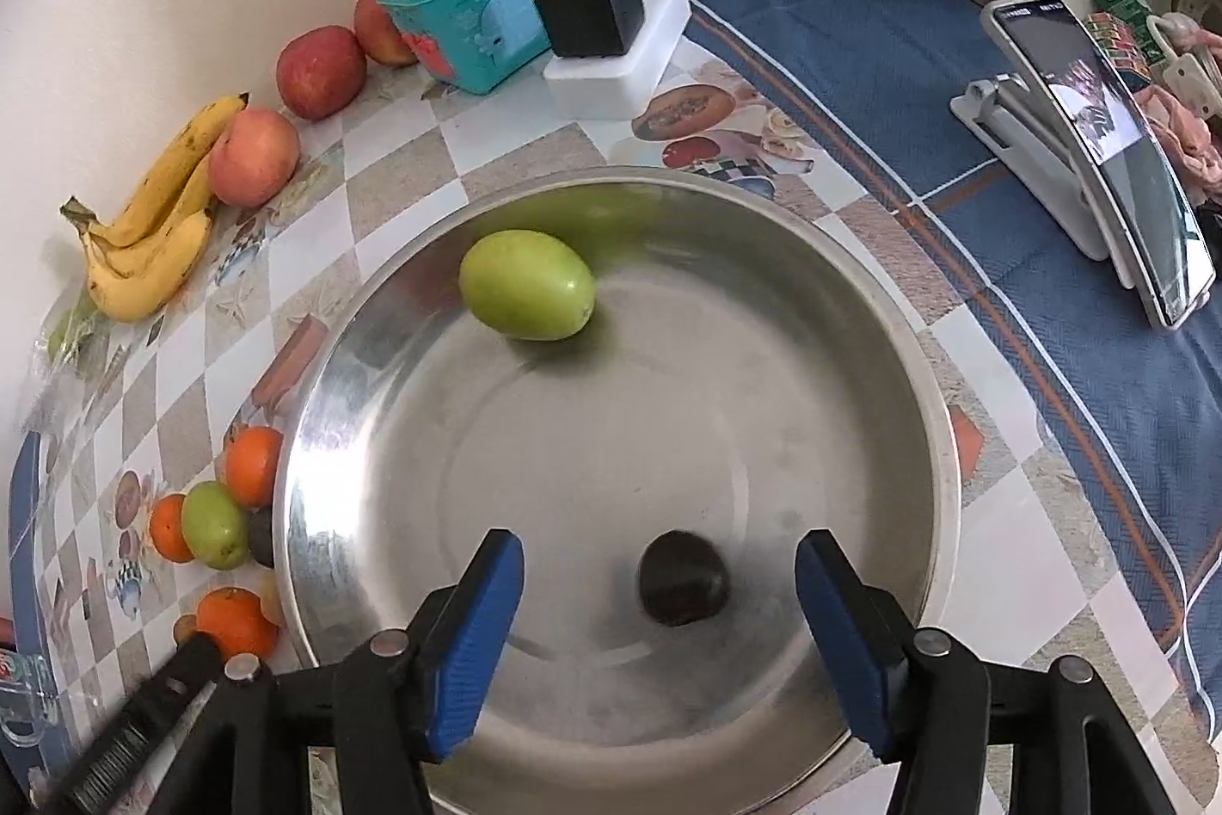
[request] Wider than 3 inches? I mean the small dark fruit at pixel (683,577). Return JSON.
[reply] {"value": false}
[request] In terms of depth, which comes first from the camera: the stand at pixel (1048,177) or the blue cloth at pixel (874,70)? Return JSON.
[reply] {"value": "stand"}
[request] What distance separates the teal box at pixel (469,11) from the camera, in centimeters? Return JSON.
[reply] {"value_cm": 20.7}
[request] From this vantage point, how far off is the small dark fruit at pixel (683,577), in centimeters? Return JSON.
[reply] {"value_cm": 14.2}
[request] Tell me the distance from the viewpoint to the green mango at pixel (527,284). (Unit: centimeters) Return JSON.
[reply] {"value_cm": 17.0}
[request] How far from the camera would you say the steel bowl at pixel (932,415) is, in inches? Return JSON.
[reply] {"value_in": 5.3}
